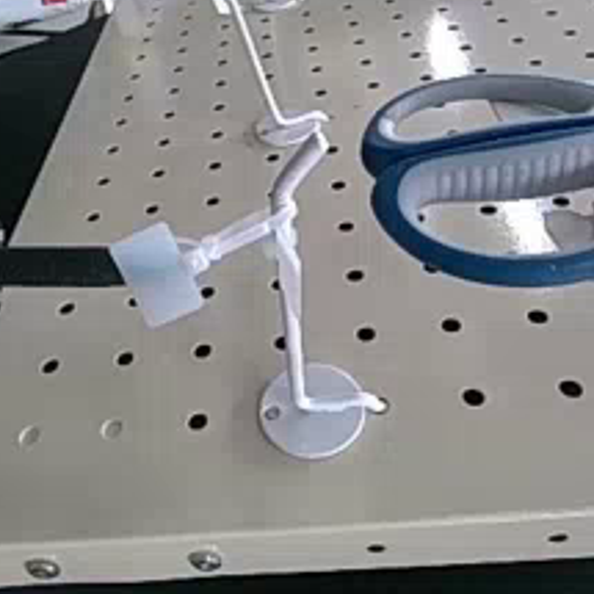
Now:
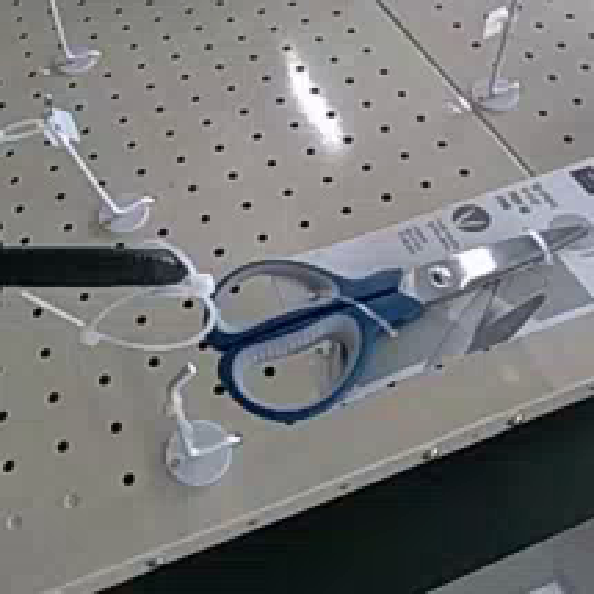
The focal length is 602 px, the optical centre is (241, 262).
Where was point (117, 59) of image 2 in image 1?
[321, 1]
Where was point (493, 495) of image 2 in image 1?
out of view
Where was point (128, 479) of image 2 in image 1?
[197, 421]
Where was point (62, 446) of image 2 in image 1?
[124, 358]
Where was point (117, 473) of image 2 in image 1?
[184, 411]
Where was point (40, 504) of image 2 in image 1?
[70, 422]
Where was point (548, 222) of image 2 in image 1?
out of view
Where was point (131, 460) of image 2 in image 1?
[209, 397]
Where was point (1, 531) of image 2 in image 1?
[9, 444]
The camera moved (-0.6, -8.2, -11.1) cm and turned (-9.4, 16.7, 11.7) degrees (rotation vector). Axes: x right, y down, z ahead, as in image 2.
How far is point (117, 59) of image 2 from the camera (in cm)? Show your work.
In image 1: (321, 1)
Lens distortion: small
Corrected for the turn = (321, 1) rotated by (9.4, -16.7, -11.7) degrees = (72, -126)
Disparity in y = -126 - 59 = -185 px
Pixels from centre = -126 - 262 = -388 px
Depth = (focal length × move down - pixels from centre × move ahead) / disparity = (602 × (-8.2) - (-388) × (-11.1)) / (-185) = (-4936.4 - 4306.8) / (-185) = -9243.2 / (-185) = 50.0 cm
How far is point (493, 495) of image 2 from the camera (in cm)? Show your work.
In image 1: out of view, so can't triangulate
Depth by eye ≈ 31.4 cm
